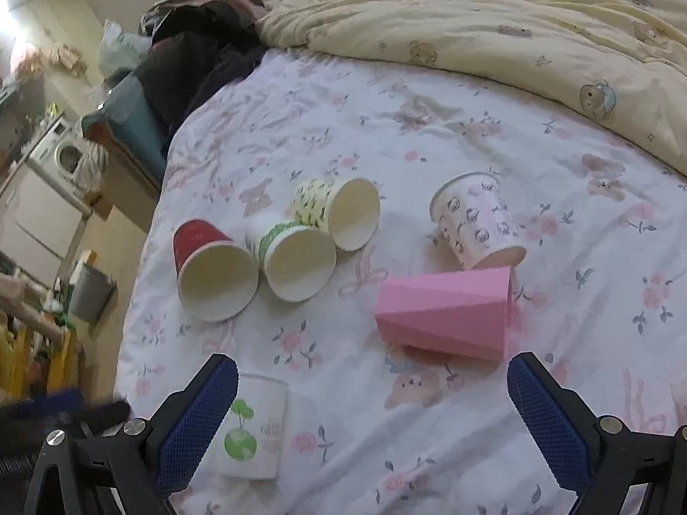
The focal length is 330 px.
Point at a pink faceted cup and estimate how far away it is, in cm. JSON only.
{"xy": [448, 314], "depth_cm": 21.4}
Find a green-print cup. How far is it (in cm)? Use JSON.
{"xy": [295, 263], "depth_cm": 29.4}
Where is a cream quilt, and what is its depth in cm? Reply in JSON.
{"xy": [574, 30], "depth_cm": 34.9}
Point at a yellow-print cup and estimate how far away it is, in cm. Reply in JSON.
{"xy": [346, 212], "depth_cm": 30.8}
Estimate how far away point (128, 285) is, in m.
1.23
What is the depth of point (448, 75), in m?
0.44
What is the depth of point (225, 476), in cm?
22.7
